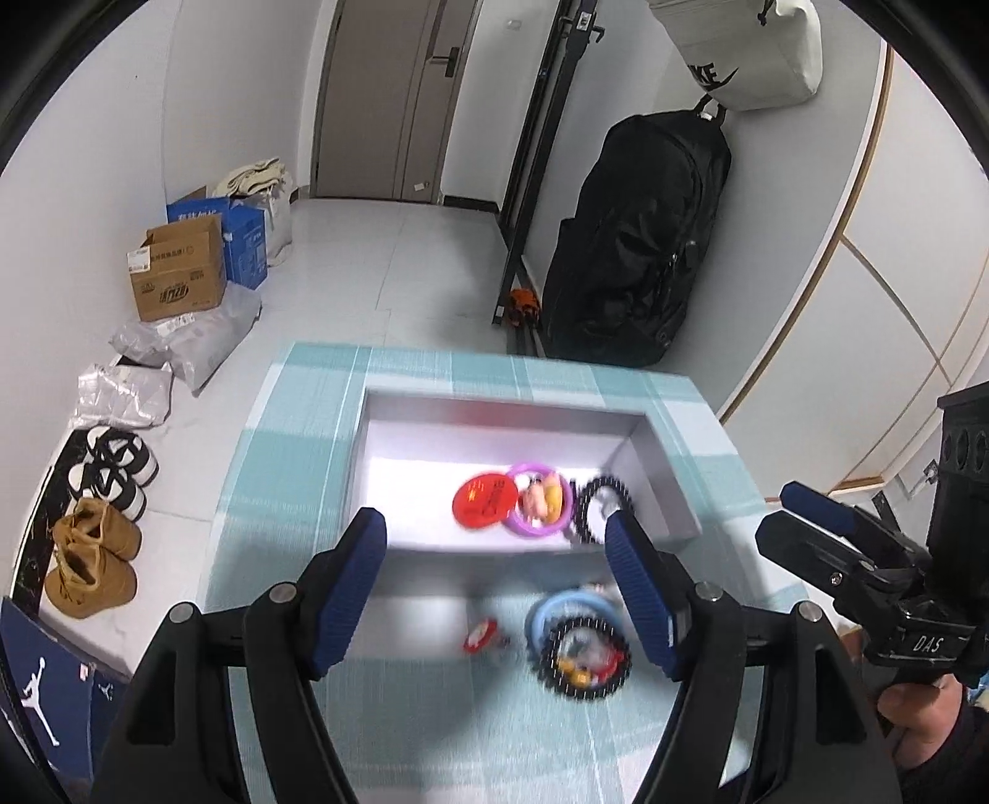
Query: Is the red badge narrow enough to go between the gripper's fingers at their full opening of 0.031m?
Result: No
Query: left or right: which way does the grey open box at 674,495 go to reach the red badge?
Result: left
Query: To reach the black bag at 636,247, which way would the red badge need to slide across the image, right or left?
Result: right
